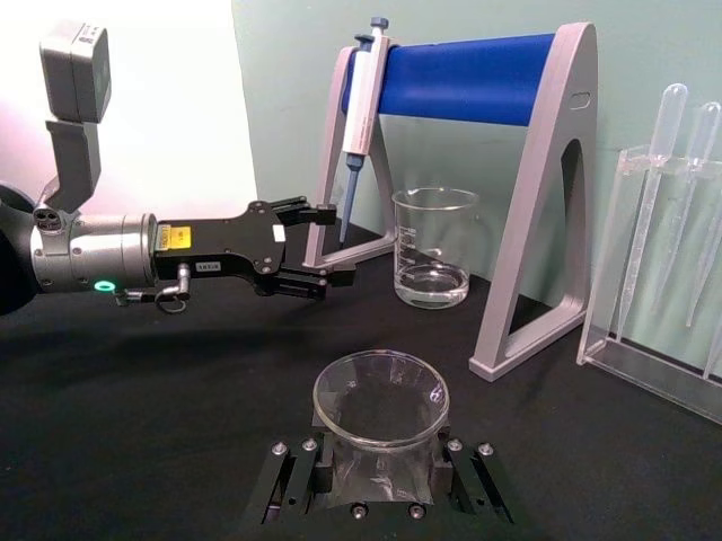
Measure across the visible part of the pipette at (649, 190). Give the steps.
True size ~ 18.4 cm
Edge pixels: (619, 306), (678, 84)
Size in pixels = sqrt((678 - 619)**2 + (306 - 84)**2) = 230 px
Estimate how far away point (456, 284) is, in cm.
49.0
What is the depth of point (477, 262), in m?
0.565
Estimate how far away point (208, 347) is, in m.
0.433
